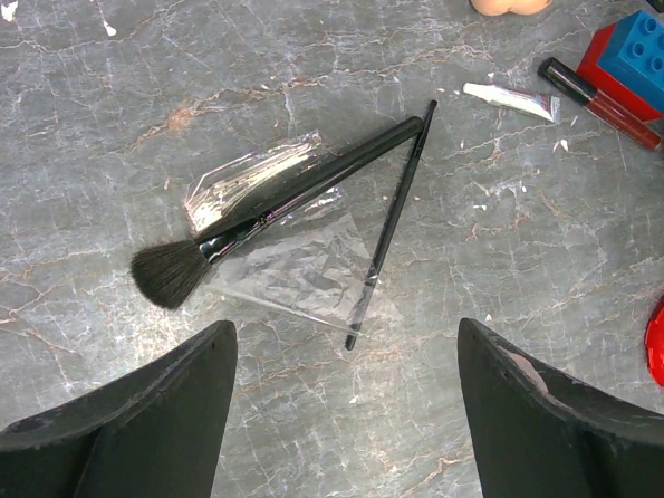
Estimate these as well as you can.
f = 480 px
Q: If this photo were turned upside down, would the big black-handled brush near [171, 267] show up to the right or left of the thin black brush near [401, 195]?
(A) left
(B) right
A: B
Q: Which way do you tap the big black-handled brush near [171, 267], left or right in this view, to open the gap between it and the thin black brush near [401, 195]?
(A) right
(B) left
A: B
